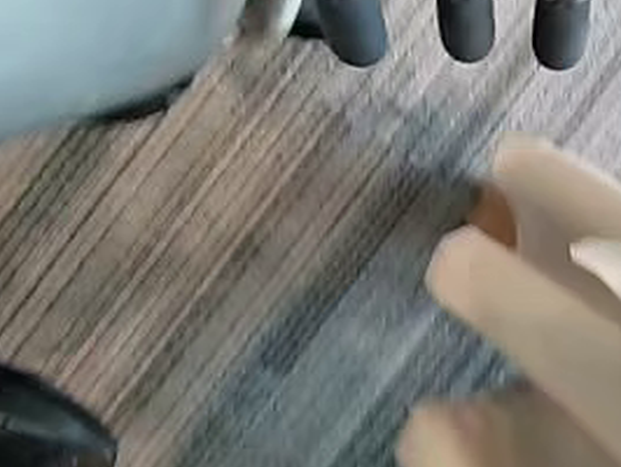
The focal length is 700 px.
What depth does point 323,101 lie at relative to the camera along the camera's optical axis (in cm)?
59.8

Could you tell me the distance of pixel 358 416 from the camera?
0.654 meters

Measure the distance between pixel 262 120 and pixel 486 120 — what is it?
189 millimetres

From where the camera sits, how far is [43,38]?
0.142 meters

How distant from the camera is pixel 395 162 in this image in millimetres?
608

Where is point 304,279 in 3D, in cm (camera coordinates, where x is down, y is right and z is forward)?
(3.8, -0.2, 63.1)

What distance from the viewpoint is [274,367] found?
2.134ft

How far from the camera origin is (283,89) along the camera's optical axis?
0.597m

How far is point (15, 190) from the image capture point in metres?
0.622

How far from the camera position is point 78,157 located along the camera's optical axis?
61.6cm

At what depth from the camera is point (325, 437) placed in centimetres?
65.8

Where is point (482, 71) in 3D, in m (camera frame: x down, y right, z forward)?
(-0.140, 0.146, 0.591)

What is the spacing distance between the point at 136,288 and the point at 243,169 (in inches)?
4.99

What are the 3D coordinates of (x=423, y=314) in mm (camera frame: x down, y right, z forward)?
(72, 101, 636)

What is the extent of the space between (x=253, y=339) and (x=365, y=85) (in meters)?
0.236

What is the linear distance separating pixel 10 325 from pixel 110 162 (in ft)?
0.488

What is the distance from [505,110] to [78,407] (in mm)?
424
